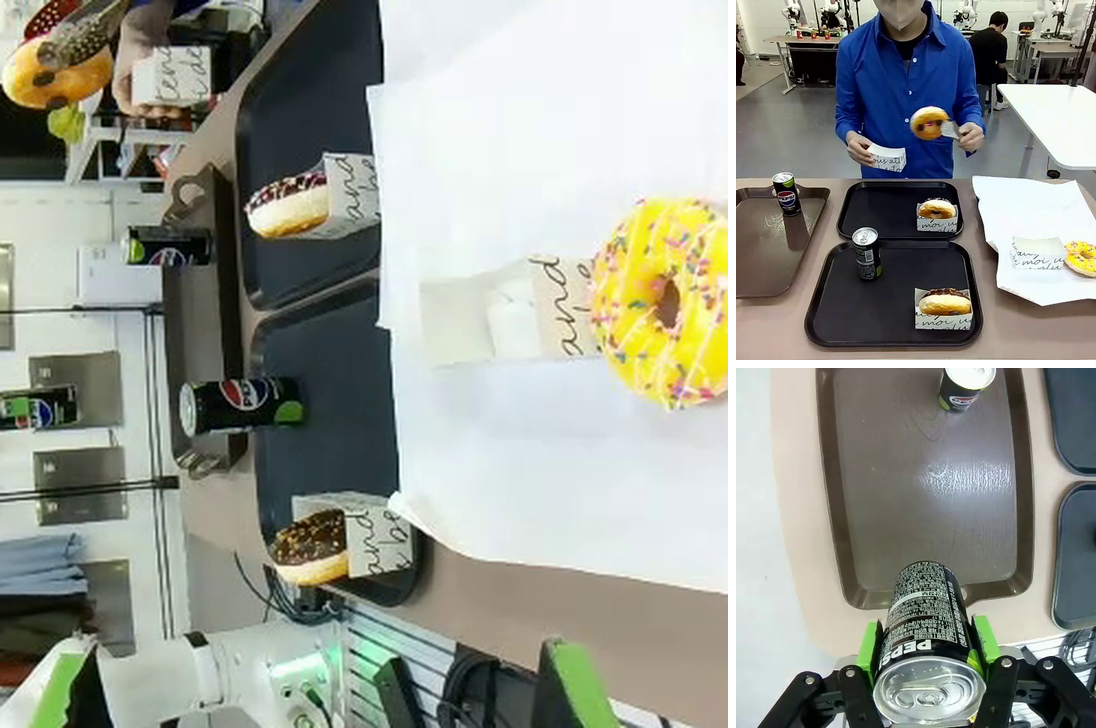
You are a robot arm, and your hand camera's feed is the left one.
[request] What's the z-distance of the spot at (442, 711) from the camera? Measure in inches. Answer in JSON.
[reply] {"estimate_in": 28.8}
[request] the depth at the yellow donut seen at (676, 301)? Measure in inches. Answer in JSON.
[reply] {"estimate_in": 12.7}
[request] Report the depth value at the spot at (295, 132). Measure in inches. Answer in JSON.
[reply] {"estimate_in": 28.7}
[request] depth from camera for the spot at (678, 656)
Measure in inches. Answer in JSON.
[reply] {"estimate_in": 14.3}
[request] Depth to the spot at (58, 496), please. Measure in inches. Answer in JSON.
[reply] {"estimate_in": 120.1}
